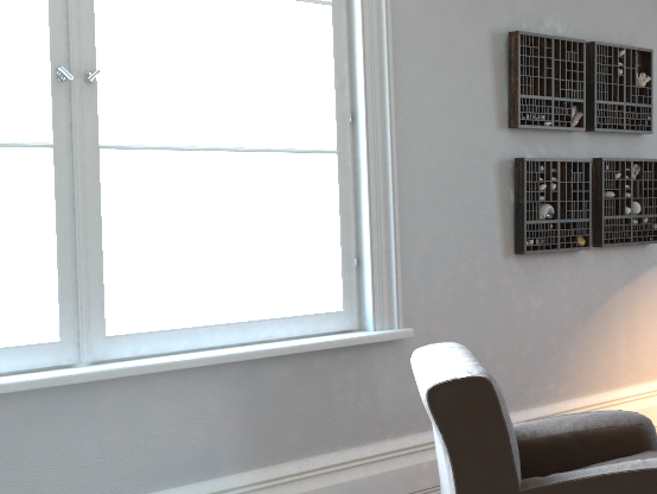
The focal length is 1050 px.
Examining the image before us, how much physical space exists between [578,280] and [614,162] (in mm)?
587

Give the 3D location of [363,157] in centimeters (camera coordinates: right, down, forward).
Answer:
(13, -34, 398)

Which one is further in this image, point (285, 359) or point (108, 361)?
point (285, 359)

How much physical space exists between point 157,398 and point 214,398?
0.22 metres

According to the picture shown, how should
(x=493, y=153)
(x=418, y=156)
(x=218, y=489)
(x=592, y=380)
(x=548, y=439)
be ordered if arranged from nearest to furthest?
(x=548, y=439) < (x=218, y=489) < (x=418, y=156) < (x=493, y=153) < (x=592, y=380)

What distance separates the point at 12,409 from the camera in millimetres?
3119

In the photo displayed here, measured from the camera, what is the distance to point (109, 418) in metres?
3.31

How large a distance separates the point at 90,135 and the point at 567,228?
7.51ft

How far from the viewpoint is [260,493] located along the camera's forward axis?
364 cm

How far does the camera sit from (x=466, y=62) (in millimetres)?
4340

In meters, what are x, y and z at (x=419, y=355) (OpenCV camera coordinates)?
(0.28, 0.33, 3.20)

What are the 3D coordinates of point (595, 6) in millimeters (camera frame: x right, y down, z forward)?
(1267, -1138, 4904)

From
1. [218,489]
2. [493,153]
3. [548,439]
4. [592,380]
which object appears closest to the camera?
[548,439]

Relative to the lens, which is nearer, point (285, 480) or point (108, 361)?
point (108, 361)

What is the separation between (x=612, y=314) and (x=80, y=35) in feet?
9.39

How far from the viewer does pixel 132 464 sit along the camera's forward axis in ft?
11.0

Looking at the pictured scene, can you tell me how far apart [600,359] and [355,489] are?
1588 millimetres

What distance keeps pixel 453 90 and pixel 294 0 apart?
32.6 inches

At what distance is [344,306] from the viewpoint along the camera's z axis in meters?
3.96

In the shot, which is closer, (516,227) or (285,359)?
(285,359)

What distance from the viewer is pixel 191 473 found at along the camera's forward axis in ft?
11.5

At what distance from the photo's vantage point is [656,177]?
16.7 ft

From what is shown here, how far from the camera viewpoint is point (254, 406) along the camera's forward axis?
3655 millimetres
